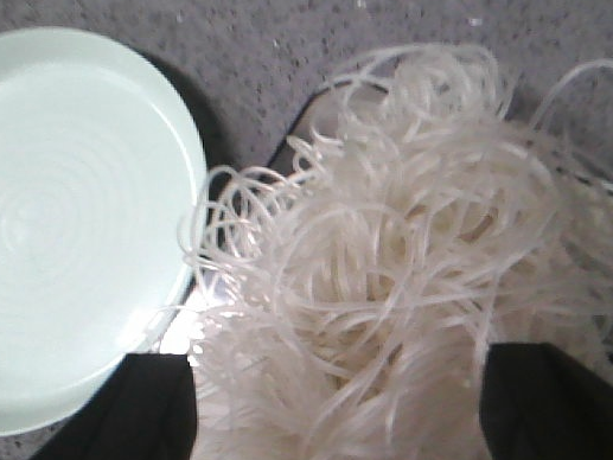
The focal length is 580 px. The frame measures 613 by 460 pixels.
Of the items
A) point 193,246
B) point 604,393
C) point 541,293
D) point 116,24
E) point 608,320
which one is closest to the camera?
point 604,393

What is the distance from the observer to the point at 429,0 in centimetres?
26.7

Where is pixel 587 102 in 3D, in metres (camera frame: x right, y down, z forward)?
(0.117, -0.053, 0.241)

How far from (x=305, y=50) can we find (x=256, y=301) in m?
0.13

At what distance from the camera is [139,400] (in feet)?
0.32

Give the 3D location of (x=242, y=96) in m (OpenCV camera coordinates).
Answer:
(-0.030, -0.062, 0.275)

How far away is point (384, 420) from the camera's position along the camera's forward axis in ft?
0.47

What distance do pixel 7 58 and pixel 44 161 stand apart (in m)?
0.05

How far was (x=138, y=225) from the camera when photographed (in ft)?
0.87

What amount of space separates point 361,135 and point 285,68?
0.09m

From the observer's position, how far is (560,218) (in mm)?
170

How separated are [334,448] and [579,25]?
0.678 ft

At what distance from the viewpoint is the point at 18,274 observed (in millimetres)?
275

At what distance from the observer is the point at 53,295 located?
267 mm

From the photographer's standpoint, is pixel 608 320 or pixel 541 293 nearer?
pixel 541 293

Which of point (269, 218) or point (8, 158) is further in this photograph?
point (8, 158)

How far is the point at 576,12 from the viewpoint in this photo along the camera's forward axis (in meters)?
0.25

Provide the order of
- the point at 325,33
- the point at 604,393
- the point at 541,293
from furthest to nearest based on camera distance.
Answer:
the point at 325,33 → the point at 541,293 → the point at 604,393

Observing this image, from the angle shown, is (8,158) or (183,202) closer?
(183,202)

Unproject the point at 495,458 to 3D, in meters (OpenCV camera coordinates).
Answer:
(0.035, 0.043, 0.109)

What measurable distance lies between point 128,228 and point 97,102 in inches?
2.56

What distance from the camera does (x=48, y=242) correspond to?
27.6cm

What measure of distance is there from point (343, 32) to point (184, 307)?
0.14 m
